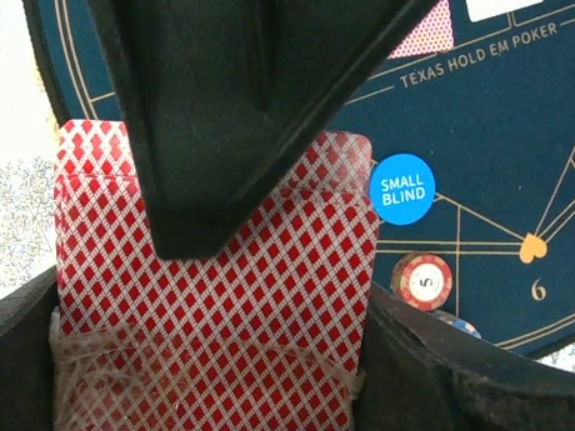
the spot at x=486, y=60 z-depth ... 16.3 inches
the red chip at x=423, y=280 depth ... 15.8 inches
distance from camera to the blue button at x=401, y=189 ... 15.7 inches
the blue button at x=401, y=189 to the red chip at x=423, y=280 dist ... 2.6 inches
distance from the spot at x=486, y=60 to the spot at x=489, y=254 ... 5.6 inches
camera-to-spot at x=458, y=108 distance ... 16.1 inches
est. distance the spot at x=458, y=108 to the spot at x=224, y=139 ... 13.7 inches
the spot at x=224, y=139 depth estimate ... 3.7 inches
